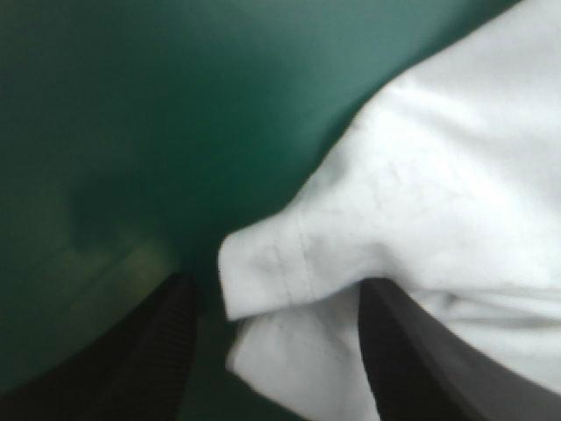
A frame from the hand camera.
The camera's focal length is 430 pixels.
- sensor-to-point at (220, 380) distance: 13.5 cm
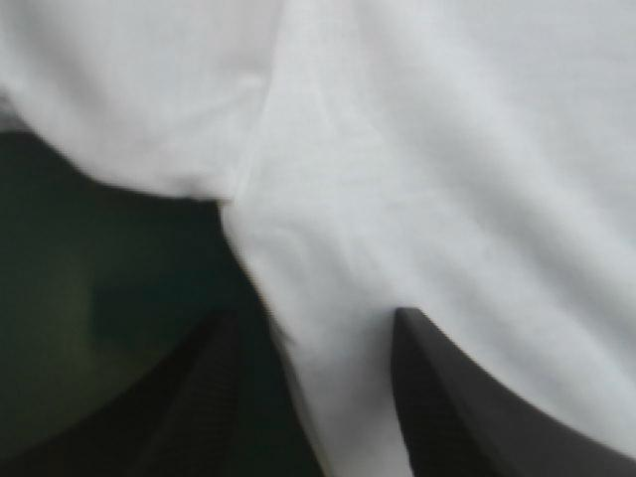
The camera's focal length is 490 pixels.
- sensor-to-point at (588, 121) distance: 12.4 cm
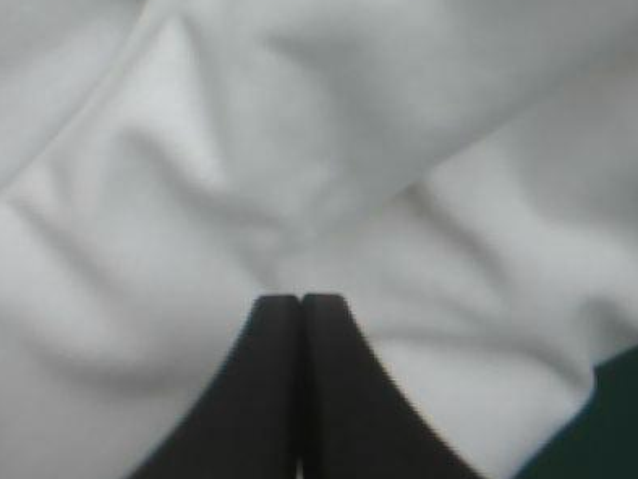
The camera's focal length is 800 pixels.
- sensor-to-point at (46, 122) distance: 15.7 cm
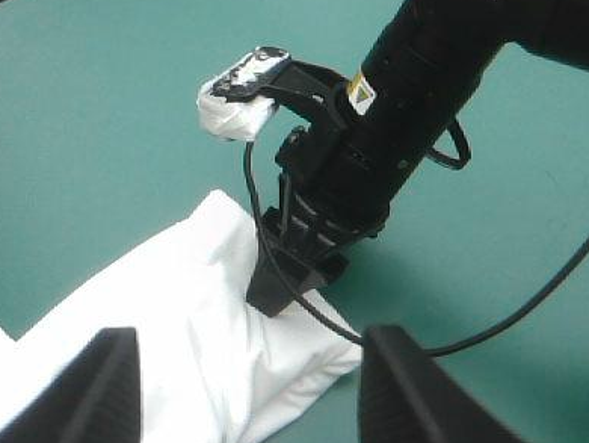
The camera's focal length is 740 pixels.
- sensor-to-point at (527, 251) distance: 53.4 cm
